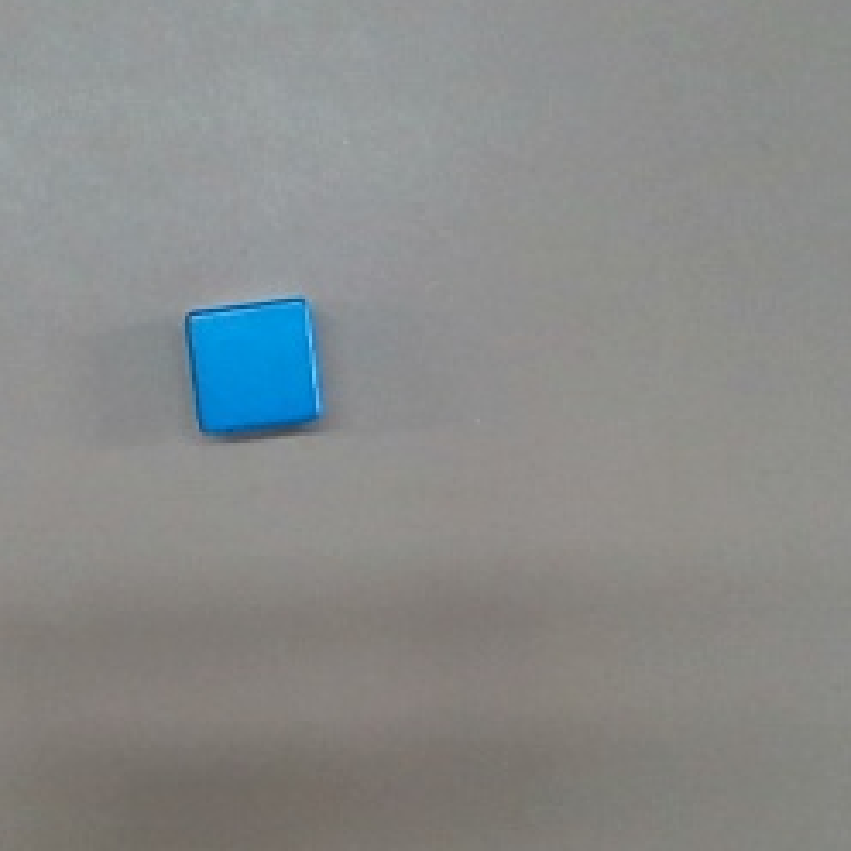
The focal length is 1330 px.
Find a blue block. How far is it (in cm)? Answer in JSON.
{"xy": [252, 355], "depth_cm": 53.2}
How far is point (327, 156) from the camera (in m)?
0.567
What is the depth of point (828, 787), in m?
0.609
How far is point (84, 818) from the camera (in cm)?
61.1
